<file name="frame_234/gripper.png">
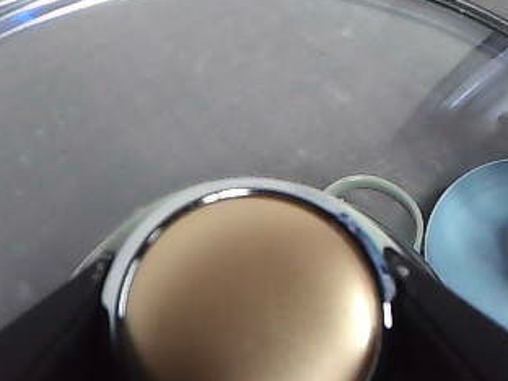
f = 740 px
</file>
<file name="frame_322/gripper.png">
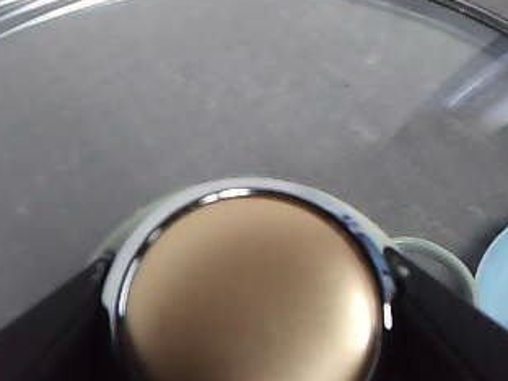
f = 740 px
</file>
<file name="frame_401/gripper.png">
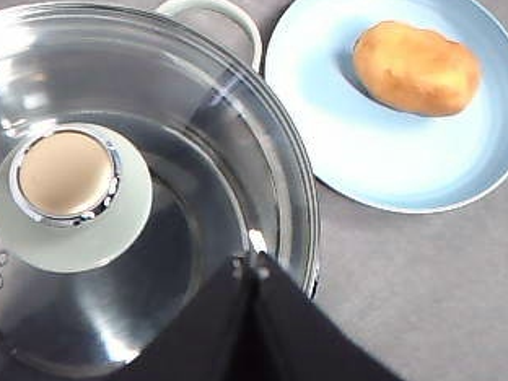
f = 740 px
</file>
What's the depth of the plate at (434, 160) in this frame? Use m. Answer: About 0.540m.
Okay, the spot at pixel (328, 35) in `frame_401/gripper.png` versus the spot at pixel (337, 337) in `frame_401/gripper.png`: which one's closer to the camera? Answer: The spot at pixel (337, 337) in `frame_401/gripper.png`.
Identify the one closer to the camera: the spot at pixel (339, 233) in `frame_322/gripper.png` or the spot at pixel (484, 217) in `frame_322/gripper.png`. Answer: The spot at pixel (339, 233) in `frame_322/gripper.png`.
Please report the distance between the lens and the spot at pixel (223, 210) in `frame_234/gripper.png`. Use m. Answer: About 0.113m.
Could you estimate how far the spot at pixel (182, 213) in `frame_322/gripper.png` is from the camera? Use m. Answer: About 0.114m.
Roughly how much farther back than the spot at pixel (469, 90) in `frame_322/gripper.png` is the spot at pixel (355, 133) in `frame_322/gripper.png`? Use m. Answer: About 0.324m.
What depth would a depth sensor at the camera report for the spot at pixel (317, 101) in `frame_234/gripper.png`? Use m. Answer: About 0.195m.
